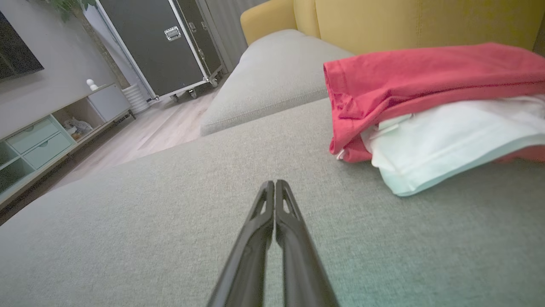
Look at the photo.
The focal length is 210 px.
Length of the straight line joining the spot at (484, 126) and the low cabinet seen at (38, 140)?
A) 256.8 cm
B) 129.8 cm
C) 92.3 cm
D) 182.5 cm
Answer: A
Length of the straight line joining the black wheeled case seen at (166, 42) and the garment seen at (430, 115)?
A) 274.7 cm
B) 556.0 cm
Answer: A
Length of the straight line joining the spot at (224, 59) and the spot at (506, 150)?
A) 373.5 cm
B) 176.9 cm
C) 39.7 cm
D) 83.8 cm
Answer: A
Length of the straight line joining the spot at (242, 38) and the spot at (450, 203)?
A) 198.0 cm
B) 368.7 cm
Answer: B
Length of the straight line joining the spot at (301, 15) and the spot at (356, 13)?
A) 134.2 cm
B) 95.8 cm
Answer: A
How much further from the camera does the low cabinet seen at (38, 140) appear to be than the garment seen at (430, 115)?
A) 68.3 cm
B) 147.1 cm
Answer: B
which one closer to camera, the spot at (484, 126) or the black wheeled case seen at (166, 42)?
A) the spot at (484, 126)
B) the black wheeled case seen at (166, 42)
Answer: A
The spot at (224, 59) is how far from the camera?
A) 190.2 cm
B) 571.1 cm
C) 989.5 cm
D) 329.6 cm
Answer: D
